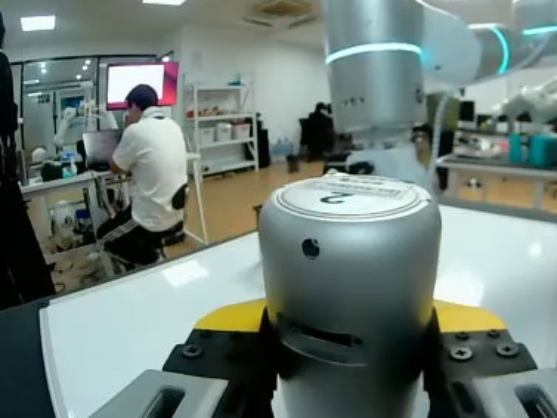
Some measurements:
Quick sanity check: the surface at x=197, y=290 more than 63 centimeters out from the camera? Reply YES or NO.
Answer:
NO
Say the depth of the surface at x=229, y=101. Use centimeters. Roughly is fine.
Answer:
Somewhere near 529 centimeters.
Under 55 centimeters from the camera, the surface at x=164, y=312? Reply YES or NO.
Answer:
YES
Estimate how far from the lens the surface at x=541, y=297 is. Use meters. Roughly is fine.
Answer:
About 0.32 meters from the camera.
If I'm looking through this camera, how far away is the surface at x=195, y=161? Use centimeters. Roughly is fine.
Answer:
The surface at x=195, y=161 sits about 225 centimeters away.
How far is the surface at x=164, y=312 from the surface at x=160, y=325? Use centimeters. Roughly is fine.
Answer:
3 centimeters or so.
